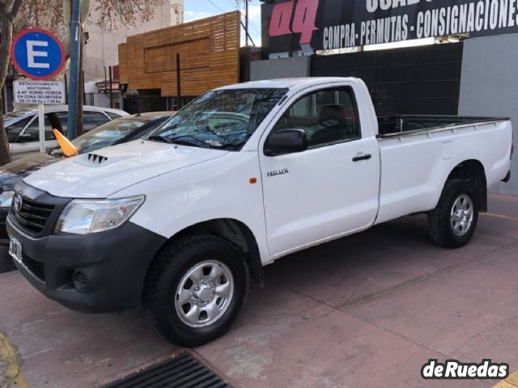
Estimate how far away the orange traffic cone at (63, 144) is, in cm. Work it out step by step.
Endpoints: (52, 129), (77, 154)
Real size: about 37.5 cm
Size in pixels = sqrt((77 - 52)^2 + (154 - 129)^2) = 35 px
Focal length: about 500 px
Distance from the camera = focal length * real size / size in pixels = 500 * 37.5 / 35 = 535.7 cm
